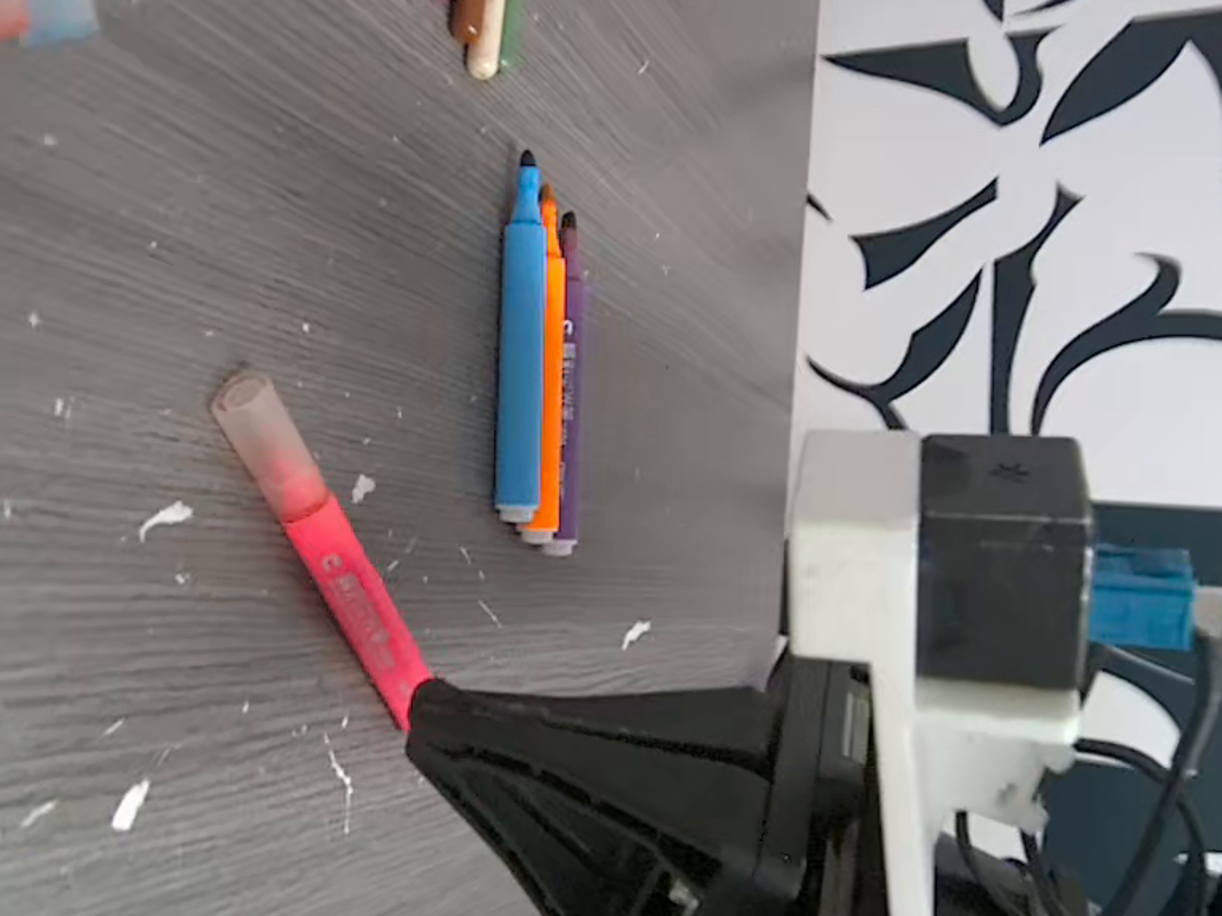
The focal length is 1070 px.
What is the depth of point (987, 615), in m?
0.165
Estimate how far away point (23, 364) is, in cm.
21.3
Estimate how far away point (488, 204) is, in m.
0.374
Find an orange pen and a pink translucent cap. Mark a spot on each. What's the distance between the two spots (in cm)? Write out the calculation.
Orange pen: pixel (547, 516), depth ~ 39.4 cm
Pink translucent cap: pixel (249, 410), depth ~ 25.8 cm
Difference across the image ~ 8.2 cm
Depth difference = 39.4 - 25.8 = 13.6 cm
Total distance = sqrt(difference across the image**2 + depth difference**2) = sqrt(8.2**2 + 13.6**2) = 15.9 cm
